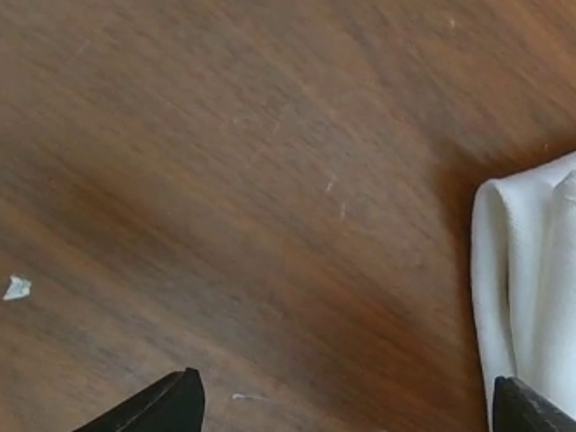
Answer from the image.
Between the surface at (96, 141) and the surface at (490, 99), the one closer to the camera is the surface at (96, 141).
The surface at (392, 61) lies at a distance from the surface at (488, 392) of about 14.2 cm.
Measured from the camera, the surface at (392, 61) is 24.2 cm away.
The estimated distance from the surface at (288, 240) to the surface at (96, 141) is 7.0 cm.
